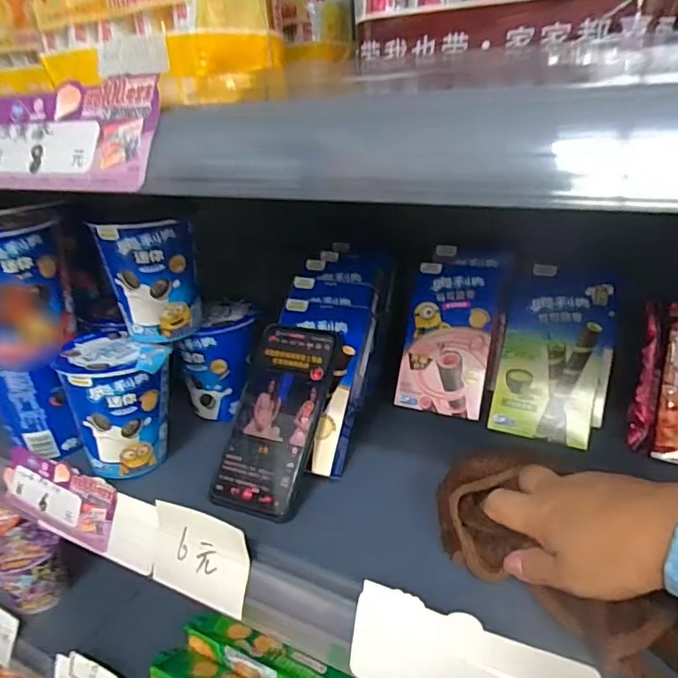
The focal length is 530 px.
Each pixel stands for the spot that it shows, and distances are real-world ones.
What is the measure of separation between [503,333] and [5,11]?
1.739ft

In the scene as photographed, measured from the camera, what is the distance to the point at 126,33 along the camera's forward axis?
1.028 feet

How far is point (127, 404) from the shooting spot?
1.441 feet

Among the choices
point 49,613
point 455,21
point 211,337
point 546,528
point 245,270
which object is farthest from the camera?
point 49,613

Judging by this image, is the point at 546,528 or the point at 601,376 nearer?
the point at 546,528

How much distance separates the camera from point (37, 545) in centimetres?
75.5

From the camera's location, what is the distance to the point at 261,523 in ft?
1.336

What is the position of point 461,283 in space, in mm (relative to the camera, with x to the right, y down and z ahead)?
(123, -56, 527)

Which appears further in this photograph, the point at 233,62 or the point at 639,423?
the point at 639,423

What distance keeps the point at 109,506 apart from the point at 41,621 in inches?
19.60

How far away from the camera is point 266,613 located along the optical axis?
382mm

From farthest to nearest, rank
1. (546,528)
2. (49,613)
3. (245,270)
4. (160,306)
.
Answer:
(49,613), (245,270), (160,306), (546,528)

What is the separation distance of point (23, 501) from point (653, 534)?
1.676 ft

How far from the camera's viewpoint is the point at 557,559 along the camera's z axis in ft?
1.013

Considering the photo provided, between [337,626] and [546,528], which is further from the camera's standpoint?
[337,626]

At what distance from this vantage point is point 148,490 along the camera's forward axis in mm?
439

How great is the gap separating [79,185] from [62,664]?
69.3 centimetres

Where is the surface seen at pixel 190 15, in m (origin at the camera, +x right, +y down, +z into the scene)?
(-0.081, -0.178, 0.290)

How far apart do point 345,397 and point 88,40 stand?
0.312 m

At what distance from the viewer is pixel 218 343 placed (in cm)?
51.1

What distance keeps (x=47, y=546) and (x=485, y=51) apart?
2.685ft

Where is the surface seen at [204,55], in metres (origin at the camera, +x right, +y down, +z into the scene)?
(-0.076, -0.159, 0.296)

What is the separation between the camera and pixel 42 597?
2.534 feet
